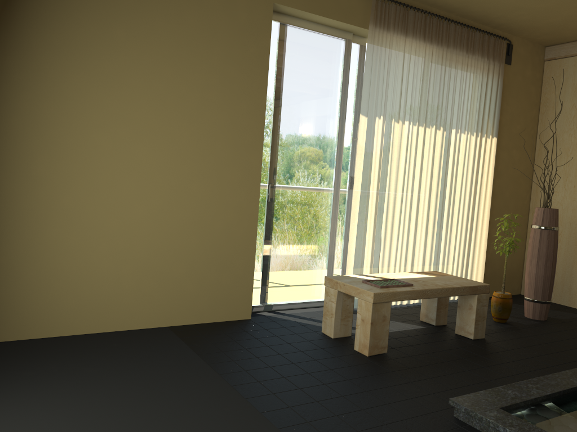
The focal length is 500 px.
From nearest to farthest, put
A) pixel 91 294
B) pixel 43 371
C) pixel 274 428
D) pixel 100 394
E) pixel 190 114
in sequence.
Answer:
pixel 274 428 < pixel 100 394 < pixel 43 371 < pixel 91 294 < pixel 190 114

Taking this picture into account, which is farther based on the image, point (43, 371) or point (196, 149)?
point (196, 149)

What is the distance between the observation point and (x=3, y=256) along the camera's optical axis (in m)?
2.84

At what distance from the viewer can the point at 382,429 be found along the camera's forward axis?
7.12 feet

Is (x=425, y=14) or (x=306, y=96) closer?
(x=306, y=96)

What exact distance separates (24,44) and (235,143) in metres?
1.40

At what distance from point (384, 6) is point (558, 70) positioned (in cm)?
229

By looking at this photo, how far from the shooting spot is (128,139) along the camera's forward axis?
314 cm

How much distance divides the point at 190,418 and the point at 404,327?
210cm

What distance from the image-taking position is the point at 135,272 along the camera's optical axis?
324 centimetres

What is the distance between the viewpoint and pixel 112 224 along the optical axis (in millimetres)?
3137

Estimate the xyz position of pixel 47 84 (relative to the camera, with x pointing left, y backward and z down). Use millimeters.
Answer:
(1389, -2882, -718)

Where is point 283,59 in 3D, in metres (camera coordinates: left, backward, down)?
(0.04, -3.86, -1.15)

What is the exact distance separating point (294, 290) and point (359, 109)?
1.64 meters

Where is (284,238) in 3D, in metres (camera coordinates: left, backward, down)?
(0.03, -4.01, 0.24)

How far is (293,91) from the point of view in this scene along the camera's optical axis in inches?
155

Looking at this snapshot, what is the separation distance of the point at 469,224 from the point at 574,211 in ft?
3.68

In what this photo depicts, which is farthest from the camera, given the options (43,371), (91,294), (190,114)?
(190,114)

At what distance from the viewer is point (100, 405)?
86.7 inches

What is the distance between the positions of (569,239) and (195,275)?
12.4ft

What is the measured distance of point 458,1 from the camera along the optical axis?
421 cm

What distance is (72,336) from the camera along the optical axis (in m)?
3.05

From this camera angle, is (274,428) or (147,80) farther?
(147,80)
